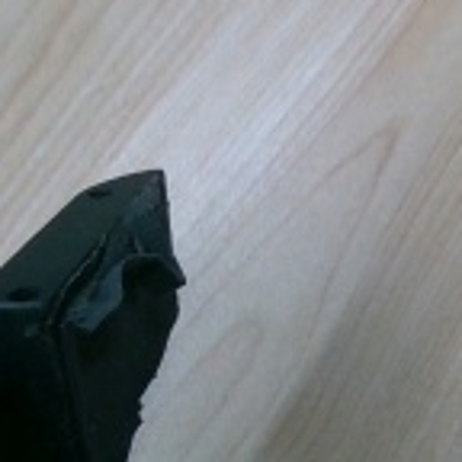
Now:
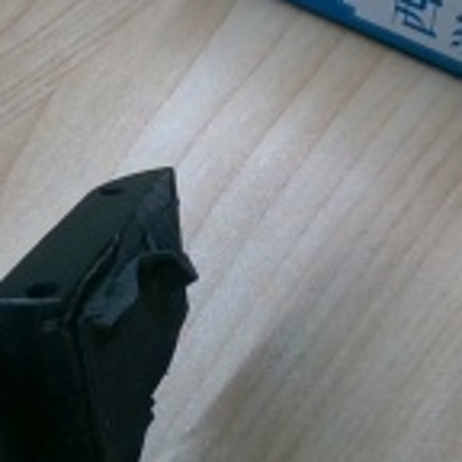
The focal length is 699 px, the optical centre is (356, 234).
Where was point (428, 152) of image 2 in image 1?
out of view
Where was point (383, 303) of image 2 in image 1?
out of view
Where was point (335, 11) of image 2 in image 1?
out of view
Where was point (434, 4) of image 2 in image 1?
out of view
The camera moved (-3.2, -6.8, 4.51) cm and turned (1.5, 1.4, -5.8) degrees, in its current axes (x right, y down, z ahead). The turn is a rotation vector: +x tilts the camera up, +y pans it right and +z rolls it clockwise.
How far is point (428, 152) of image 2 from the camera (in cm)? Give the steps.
Same point in image 1: out of view, so can't triangulate
Estimated depth ≈ 13.6 cm
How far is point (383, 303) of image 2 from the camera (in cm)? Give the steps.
Same point in image 1: out of view, so can't triangulate
Estimated depth ≈ 12.2 cm
